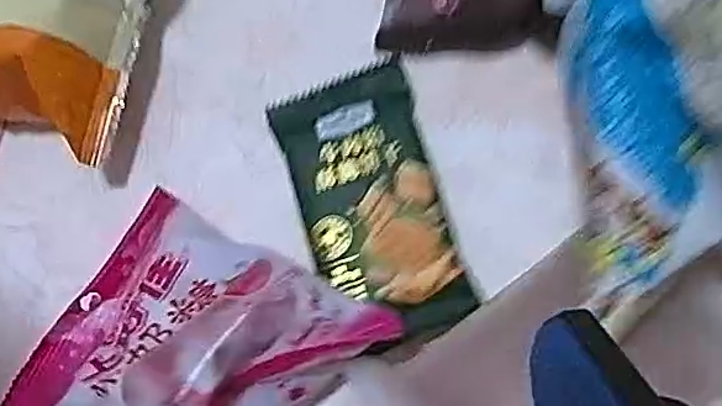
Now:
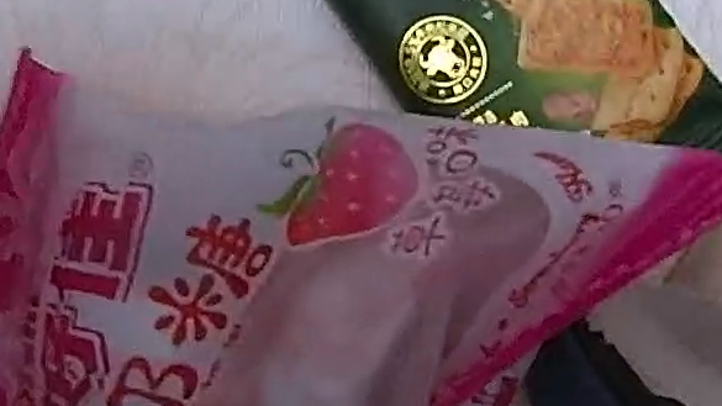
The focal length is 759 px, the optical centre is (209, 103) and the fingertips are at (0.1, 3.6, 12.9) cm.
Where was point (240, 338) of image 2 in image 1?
[191, 325]
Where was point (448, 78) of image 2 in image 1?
[329, 247]
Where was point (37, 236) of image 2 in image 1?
[140, 268]
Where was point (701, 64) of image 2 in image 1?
[460, 269]
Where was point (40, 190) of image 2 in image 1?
[148, 248]
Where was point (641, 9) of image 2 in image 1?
[431, 236]
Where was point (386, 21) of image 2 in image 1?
[312, 214]
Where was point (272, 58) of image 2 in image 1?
[263, 218]
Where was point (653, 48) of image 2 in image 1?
[431, 257]
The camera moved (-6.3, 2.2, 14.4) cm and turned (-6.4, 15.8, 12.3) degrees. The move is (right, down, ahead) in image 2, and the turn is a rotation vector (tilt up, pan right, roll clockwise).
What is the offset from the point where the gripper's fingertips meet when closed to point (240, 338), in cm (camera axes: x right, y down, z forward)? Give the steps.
Same point in image 1: (191, 325)
Lens distortion: small
With the camera's turn undone = (191, 325) rotated by (6.4, -15.8, -12.3) degrees = (20, 263)
Disparity in x = 20 - 240 = -220 px
Pixels from centre = 20 - 209 = -189 px
Depth = (focal length * move right - pixels from centre * move ahead) / disparity = (759 * (-6.3) - (-189) * 14.4) / (-220) = (-4781.7 - (-2721.6)) / (-220) = -2060.1 / (-220) = 9.4 cm
Right of the camera = (x - centre x) * depth / focal length = (240 - 209) * 9.4 / 759 = 0.4 cm
Down from the camera = (y - centre y) * depth / focal length = (338 - 103) * 9.4 / 759 = 2.9 cm
From the fingertips = (right, down, depth) - fingertips = (0.4, 2.9, 9.4) - (0.1, 3.6, 12.9) = (0.3, -0.7, -3.5) cm
Between the fingers? maybe
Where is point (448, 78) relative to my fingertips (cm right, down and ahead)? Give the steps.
Same point in image 1: (329, 247)
Lens distortion: small
With the camera's turn undone = (329, 247) rotated by (6.4, -15.8, -12.3) degrees = (138, 154)
Disparity in x = 138 - 448 = -310 px
Pixels from centre = 138 - 209 = -71 px
Depth = (focal length * move right - pixels from centre * move ahead) / disparity = (759 * (-6.3) - (-71) * 14.4) / (-310) = (-4781.7 - (-1022.4)) / (-310) = -3759.3 / (-310) = 12.1 cm
Right of the camera ~ 4.0 cm
Down from the camera ~ -0.4 cm
From the fingertips = (right, down, depth) - fingertips = (4.0, -0.4, 12.1) - (0.1, 3.6, 12.9) = (3.9, -4.0, -0.8) cm
Between the fingers? no
